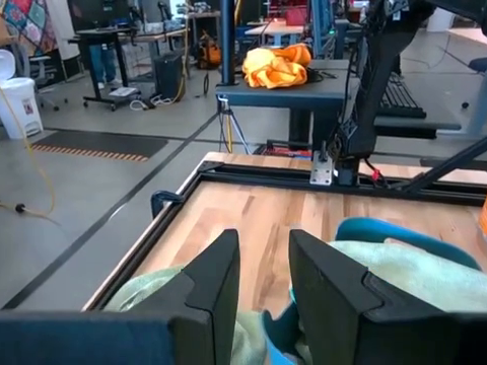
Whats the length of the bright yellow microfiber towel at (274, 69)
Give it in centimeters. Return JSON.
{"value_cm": 24.1}

